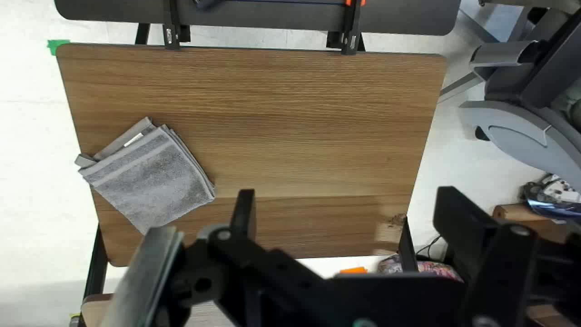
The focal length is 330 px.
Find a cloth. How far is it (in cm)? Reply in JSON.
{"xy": [152, 180], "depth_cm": 57.3}
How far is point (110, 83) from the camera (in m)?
0.525
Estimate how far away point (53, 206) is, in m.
1.360
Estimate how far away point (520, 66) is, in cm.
76.5
